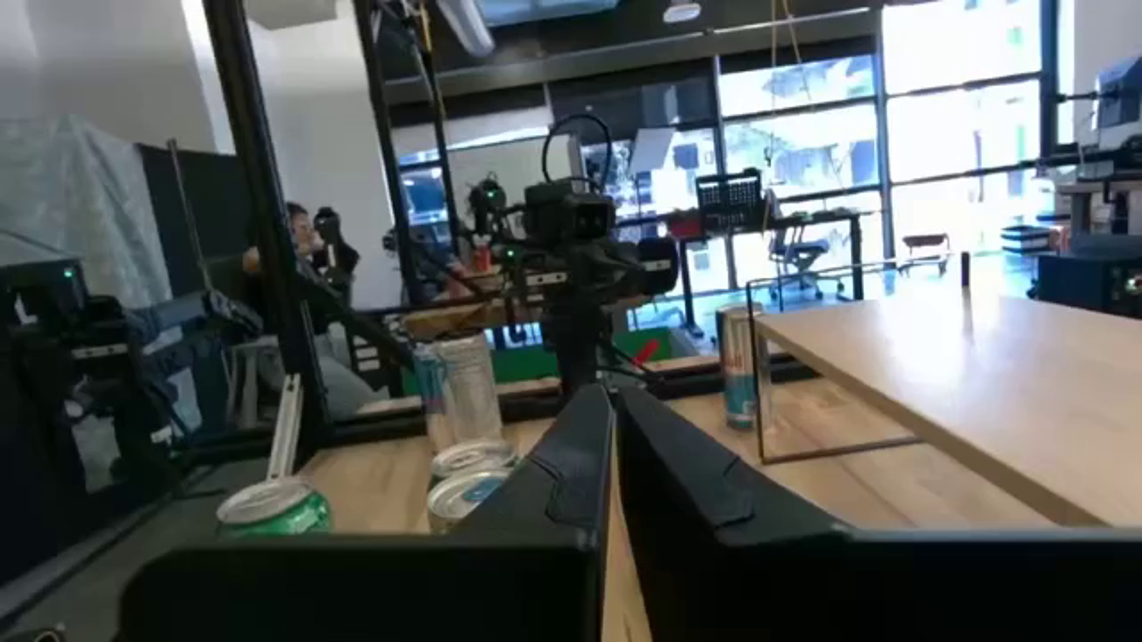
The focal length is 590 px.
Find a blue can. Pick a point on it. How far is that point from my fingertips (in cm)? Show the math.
Where the fingertips would meet: at (624, 420), depth: about 10.9 cm
Blue can: at (736, 318), depth: about 61.8 cm
Ahead = object depth - fingertip depth = 61.8 - 10.9 = 50.9 cm
Right of the fingertips: about 16.7 cm
Down from the fingertips: about -2.1 cm
Straight-line distance = sqrt(ahead^2 + right^2 + down^2) = sqrt(50.9^2 + 16.7^2 + (-2.1)^2) = 53.6 cm
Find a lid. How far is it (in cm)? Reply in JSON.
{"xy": [263, 500], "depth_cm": 34.7}
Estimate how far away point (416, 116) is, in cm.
396.4
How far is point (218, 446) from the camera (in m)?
0.786
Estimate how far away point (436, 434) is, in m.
0.649
